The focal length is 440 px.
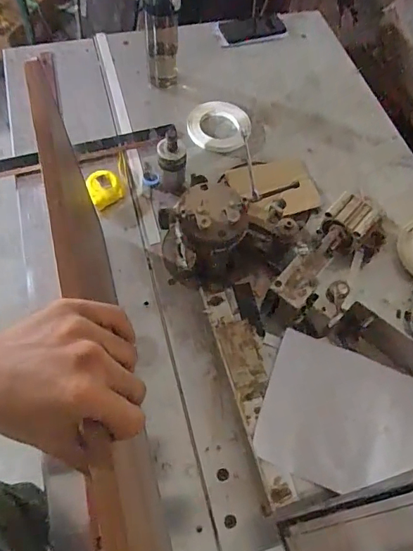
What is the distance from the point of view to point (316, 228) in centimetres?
86.4

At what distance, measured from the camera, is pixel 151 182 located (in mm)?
903

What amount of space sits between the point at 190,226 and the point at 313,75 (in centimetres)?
73.8

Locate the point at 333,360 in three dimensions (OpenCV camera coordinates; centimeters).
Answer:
(21.2, 14.2, 75.0)

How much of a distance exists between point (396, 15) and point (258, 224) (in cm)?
175.8

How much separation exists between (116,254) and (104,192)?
13.0 cm

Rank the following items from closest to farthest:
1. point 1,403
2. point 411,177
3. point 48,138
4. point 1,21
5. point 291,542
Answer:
point 1,403
point 291,542
point 48,138
point 411,177
point 1,21

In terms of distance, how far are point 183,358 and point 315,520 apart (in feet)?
1.055

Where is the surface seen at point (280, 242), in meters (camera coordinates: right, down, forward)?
(0.145, -0.065, 0.866)

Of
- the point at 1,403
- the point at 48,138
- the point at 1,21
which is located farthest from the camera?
the point at 1,21

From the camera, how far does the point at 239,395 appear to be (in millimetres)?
670

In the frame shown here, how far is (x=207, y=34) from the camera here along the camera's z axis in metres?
1.162

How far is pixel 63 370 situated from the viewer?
0.304 meters

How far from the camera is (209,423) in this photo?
0.709 meters

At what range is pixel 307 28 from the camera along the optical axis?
1.220 m

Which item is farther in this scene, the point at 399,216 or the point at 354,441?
the point at 399,216

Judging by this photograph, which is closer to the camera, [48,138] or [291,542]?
[291,542]

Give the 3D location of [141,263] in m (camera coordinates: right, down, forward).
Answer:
(-0.122, -0.024, 0.837)

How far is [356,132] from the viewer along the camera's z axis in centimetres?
103.8

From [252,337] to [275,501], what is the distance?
23.4cm

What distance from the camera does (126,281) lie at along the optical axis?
0.816m

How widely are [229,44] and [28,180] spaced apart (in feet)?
2.205

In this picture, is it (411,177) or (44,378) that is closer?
(44,378)
